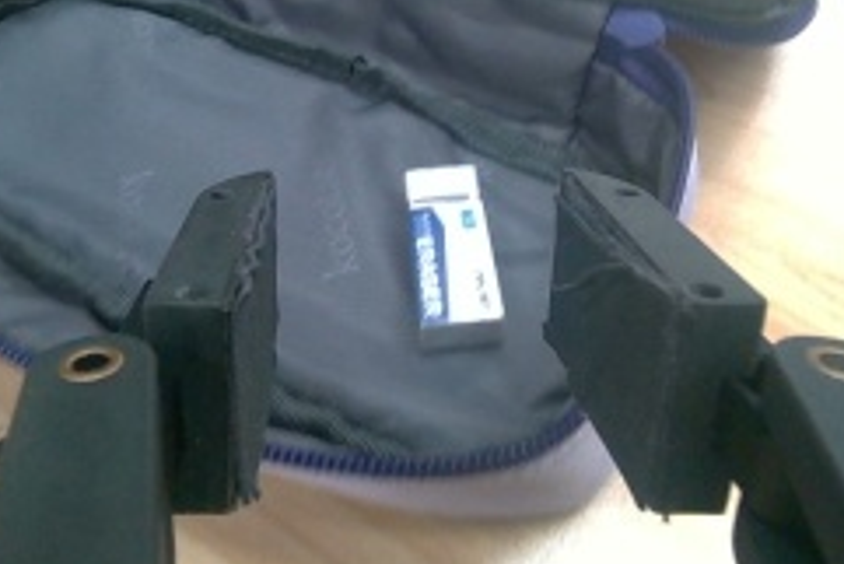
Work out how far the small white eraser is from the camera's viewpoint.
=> 0.158 meters
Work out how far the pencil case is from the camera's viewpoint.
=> 0.222 meters
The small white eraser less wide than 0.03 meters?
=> Yep
